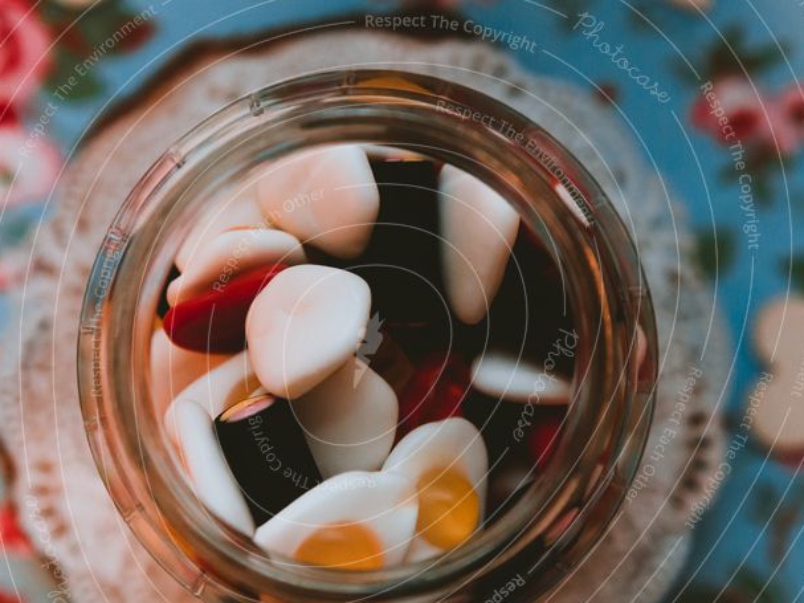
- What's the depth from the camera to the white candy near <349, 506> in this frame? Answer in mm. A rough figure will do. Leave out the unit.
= 218
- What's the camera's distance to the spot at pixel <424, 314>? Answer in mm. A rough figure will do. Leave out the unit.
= 223
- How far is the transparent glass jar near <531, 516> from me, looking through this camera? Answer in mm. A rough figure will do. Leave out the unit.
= 226
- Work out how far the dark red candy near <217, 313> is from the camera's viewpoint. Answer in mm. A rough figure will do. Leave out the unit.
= 223
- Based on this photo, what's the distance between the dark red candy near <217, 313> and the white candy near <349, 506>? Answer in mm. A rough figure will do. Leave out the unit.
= 39
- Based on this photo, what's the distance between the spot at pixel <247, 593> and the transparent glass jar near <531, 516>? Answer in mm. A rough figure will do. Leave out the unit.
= 50
